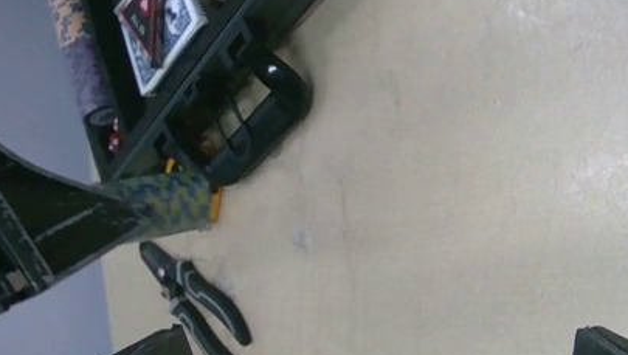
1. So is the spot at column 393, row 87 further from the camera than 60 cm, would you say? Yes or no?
No.
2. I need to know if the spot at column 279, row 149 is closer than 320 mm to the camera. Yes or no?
No.
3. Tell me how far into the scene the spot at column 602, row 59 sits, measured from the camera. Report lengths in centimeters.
30.2 cm.
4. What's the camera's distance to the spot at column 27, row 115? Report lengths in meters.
0.731 m.
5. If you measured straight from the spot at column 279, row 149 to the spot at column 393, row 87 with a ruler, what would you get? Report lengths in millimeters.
119 mm.
